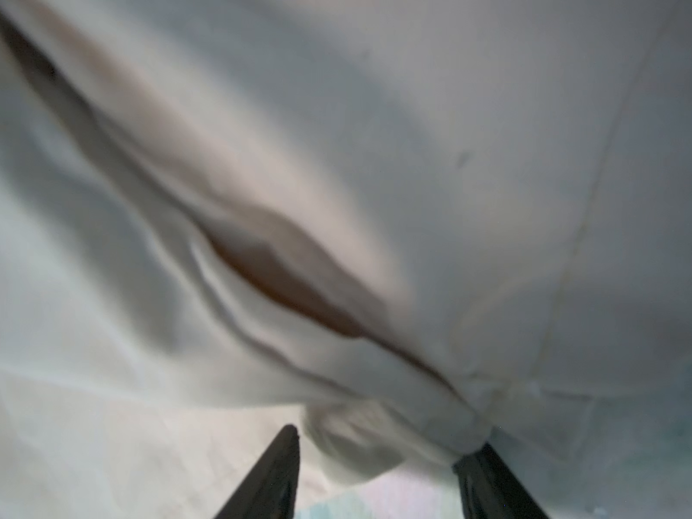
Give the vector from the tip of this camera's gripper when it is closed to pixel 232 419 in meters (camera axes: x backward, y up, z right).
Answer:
(-0.026, -0.006, -0.052)

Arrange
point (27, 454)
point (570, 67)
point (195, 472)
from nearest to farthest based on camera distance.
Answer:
point (570, 67)
point (195, 472)
point (27, 454)

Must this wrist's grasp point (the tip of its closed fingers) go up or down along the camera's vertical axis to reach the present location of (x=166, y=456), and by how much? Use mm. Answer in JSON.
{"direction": "down", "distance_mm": 26}

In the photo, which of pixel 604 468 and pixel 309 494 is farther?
pixel 309 494

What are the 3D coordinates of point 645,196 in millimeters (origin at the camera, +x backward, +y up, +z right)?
(-66, 15, 74)

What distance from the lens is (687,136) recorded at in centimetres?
6.2

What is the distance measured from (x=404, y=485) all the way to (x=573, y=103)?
12.0cm

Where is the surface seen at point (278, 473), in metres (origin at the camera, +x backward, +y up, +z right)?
(-0.074, -0.051, -0.017)

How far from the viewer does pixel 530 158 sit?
0.239 feet

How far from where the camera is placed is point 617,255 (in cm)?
7.0

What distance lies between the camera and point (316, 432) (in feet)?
0.345

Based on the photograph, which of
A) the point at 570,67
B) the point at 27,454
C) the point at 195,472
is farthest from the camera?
the point at 27,454

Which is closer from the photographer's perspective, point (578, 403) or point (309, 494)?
point (578, 403)

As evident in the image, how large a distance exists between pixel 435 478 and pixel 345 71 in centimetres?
12.1

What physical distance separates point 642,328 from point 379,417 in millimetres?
79

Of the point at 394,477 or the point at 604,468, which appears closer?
the point at 604,468

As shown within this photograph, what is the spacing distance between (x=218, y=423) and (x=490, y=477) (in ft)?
0.334

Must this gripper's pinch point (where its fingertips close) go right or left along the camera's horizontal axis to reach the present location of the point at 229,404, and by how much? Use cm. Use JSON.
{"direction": "left", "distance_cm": 5.1}

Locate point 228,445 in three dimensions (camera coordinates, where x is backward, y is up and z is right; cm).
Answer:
(-12.1, -7.0, -4.7)

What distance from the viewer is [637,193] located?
0.219 feet

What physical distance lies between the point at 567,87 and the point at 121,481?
22.0cm

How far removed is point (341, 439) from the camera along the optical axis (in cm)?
10.2

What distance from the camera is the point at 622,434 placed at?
7.5 centimetres

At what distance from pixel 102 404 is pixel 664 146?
0.212 meters

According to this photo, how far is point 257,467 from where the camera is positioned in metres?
0.075

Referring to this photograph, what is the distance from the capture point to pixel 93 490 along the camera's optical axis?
0.487 ft

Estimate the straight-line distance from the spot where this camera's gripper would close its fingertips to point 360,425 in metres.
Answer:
0.008
